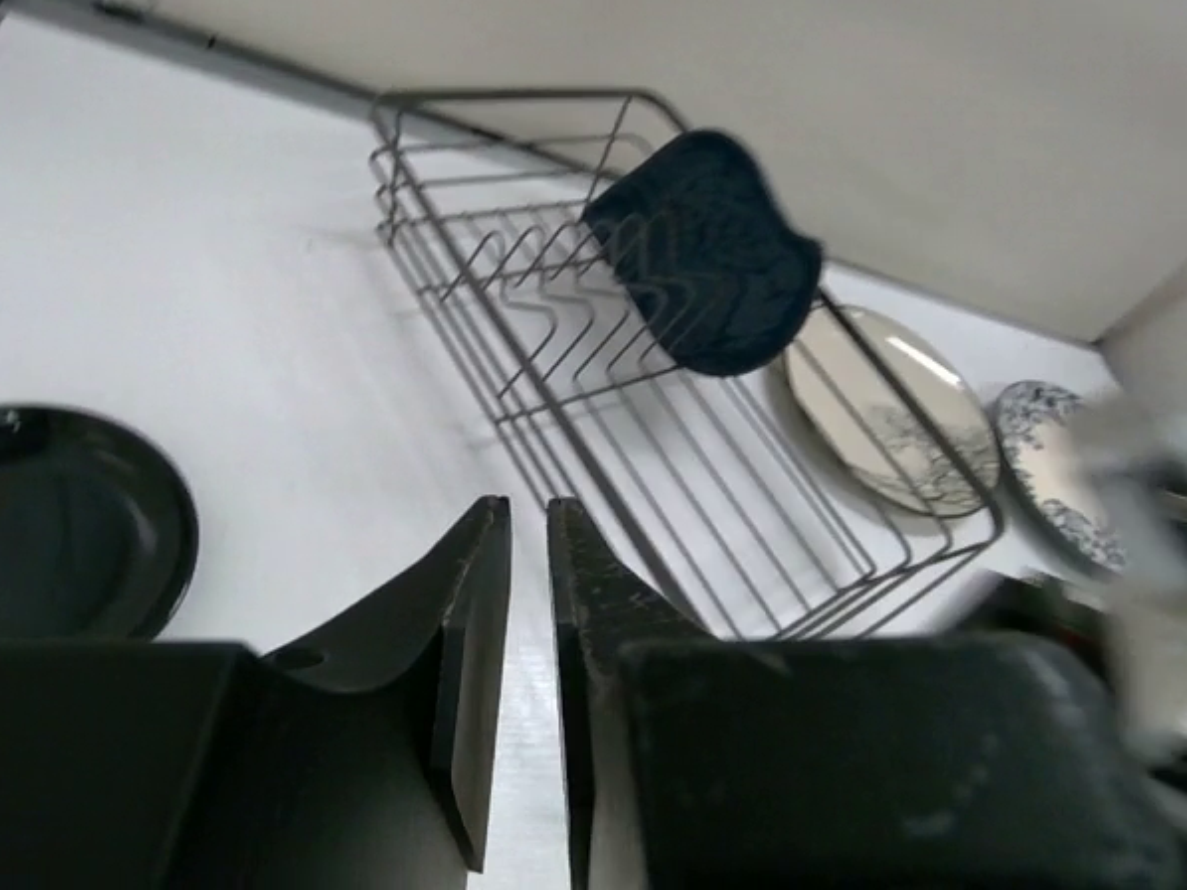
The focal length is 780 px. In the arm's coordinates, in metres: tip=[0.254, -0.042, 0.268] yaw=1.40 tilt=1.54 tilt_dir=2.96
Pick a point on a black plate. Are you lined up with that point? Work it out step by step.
Black plate: pixel (54, 517)
Going straight down, the gripper lands at: (330, 791)
Offset right in the picture ≈ -0.146 m
Offset up in the picture ≈ 0.106 m
Picture right, in the arm's axes = (cos(yaw), sin(yaw)) = (cos(1.40), sin(1.40)) = (0.170, 0.985)
Picture up, in the arm's axes = (-sin(yaw), cos(yaw)) = (-0.985, 0.170)
Move = offset right × picture right + offset up × picture up = -0.146 × (0.170, 0.985) + 0.106 × (-0.985, 0.170) = (-0.129, -0.126) m
New position = tip + move = (0.254, -0.042) + (-0.129, -0.126) = (0.125, -0.168) m
Distance to move = √((-0.129)² + (-0.126)²) = 0.180 m
Lined up (within 0.02 m)? 0.180 ≥ 0.02, so no
